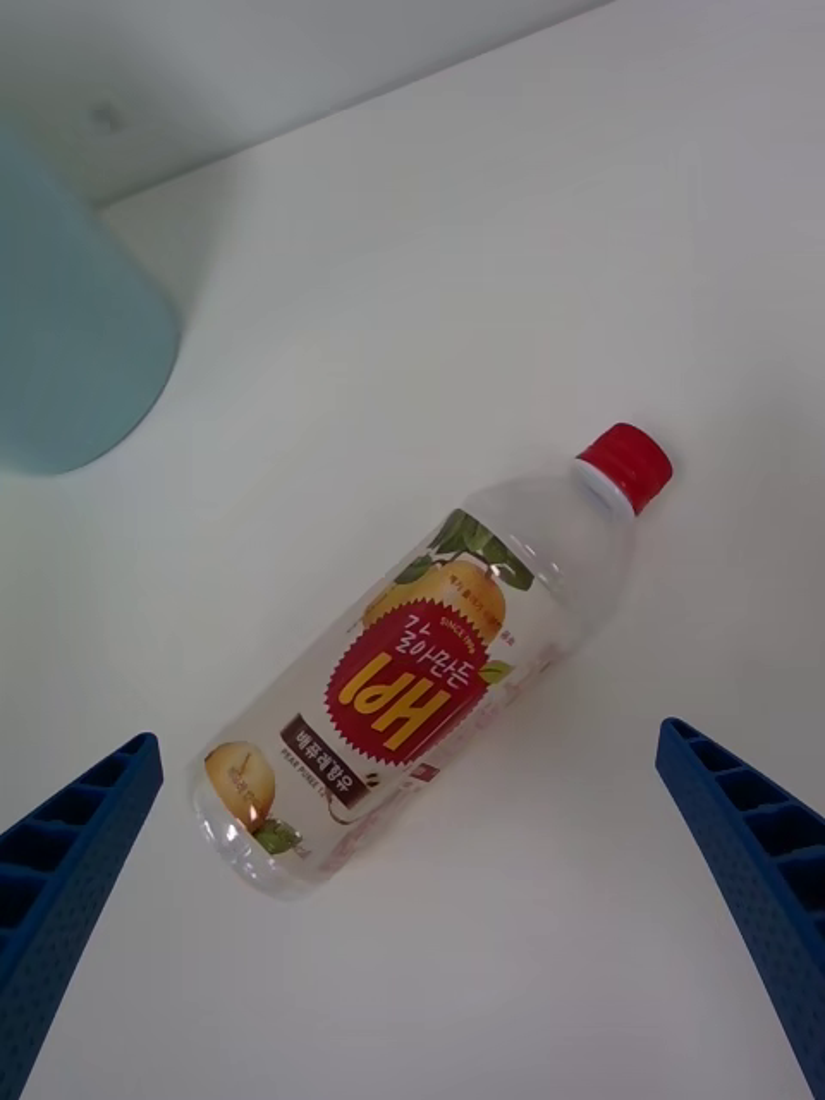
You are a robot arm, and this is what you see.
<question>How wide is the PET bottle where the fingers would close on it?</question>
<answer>Close to 2.5 in.</answer>
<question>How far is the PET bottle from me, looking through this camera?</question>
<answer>Around 8.9 in.</answer>
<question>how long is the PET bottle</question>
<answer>It measures roughly 8.2 in.</answer>
